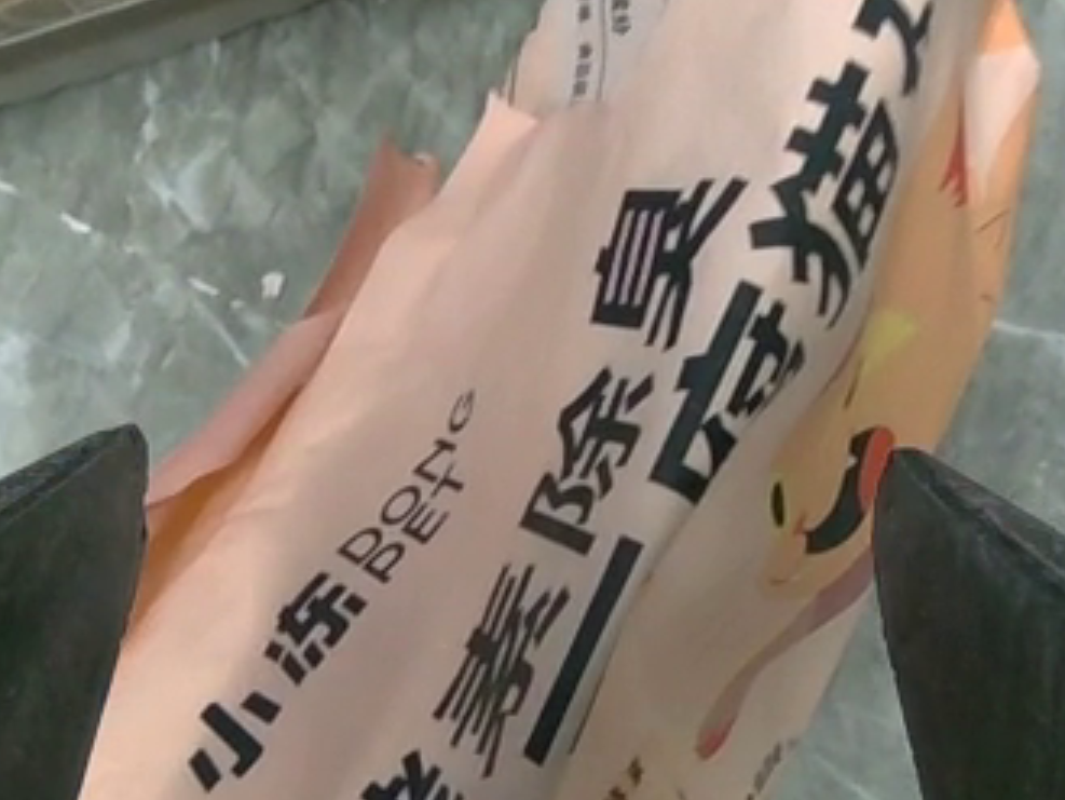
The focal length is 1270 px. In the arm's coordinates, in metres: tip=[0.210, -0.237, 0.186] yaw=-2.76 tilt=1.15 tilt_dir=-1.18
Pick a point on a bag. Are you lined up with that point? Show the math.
Bag: at (509, 565)
Spot straight below the gripper: (517, 492)
Error right in the picture ≈ -0.001 m
Error up in the picture ≈ -0.009 m
Picture right, in the arm's axes = (cos(yaw), sin(yaw)) = (cos(-2.76), sin(-2.76)) = (-0.928, -0.372)
Picture up, in the arm's axes = (-sin(yaw), cos(yaw)) = (0.372, -0.928)
Move = error right × picture right + error up × picture up = -0.001 × (-0.928, -0.372) + (-0.009) × (0.372, -0.928) = (-0.002, 0.009) m
Target = tip + move = (0.210, -0.237) + (-0.002, 0.009) = (0.208, -0.228) m
Length of the move = √((-0.002)² + 0.009²) = 0.009 m
Lined up (within 0.02 m)? 0.009 < 0.02, so yes
